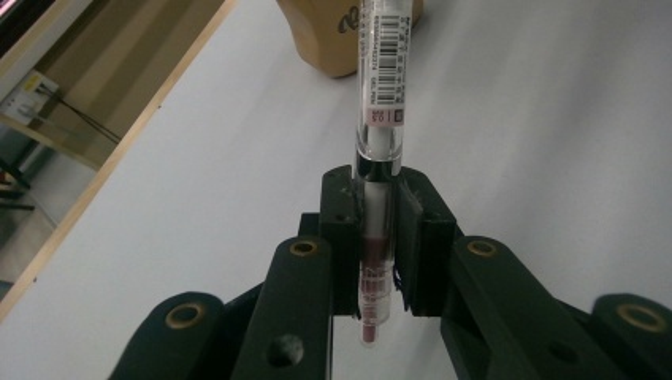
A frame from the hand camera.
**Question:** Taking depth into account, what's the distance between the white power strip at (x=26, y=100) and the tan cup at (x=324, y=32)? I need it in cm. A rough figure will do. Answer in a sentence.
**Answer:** The distance of the white power strip at (x=26, y=100) from the tan cup at (x=324, y=32) is about 135 centimeters.

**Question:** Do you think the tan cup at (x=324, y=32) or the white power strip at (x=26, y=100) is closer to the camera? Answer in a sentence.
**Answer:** When the tan cup at (x=324, y=32) and the white power strip at (x=26, y=100) are compared by distance to the camera, the closer is the tan cup.

